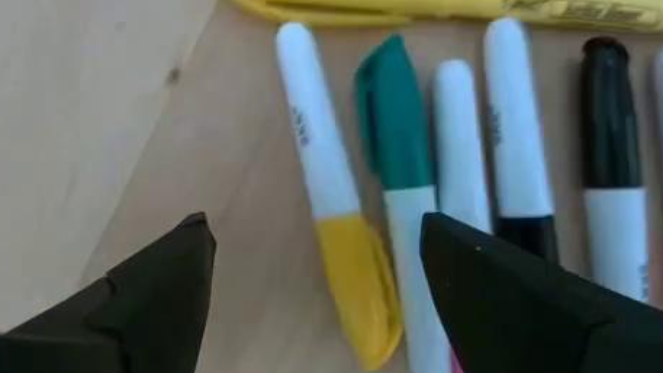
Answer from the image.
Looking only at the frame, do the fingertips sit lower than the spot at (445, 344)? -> No.
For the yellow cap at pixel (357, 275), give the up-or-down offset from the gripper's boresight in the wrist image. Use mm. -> 13 millimetres down.
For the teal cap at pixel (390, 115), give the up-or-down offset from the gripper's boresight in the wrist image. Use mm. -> 23 millimetres up.
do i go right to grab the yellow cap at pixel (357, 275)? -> yes
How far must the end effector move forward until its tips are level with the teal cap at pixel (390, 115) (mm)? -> 17 millimetres.
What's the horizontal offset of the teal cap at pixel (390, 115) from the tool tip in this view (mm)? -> 20 millimetres to the right.
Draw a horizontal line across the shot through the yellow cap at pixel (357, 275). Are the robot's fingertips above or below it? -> Above.
